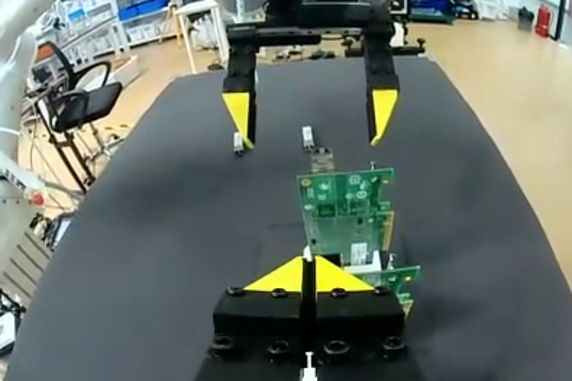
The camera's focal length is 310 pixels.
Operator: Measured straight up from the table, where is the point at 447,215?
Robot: 0.0 inches
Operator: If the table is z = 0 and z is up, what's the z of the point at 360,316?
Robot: 8.0 inches
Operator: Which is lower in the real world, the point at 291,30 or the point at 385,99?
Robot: The point at 385,99
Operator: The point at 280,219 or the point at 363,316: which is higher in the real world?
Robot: The point at 363,316
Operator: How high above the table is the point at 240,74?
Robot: 7.6 inches
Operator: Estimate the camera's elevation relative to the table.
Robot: 11.1 inches
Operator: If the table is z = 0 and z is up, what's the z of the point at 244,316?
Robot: 8.1 inches
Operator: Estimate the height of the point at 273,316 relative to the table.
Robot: 8.1 inches
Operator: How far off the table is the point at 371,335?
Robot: 7.8 inches
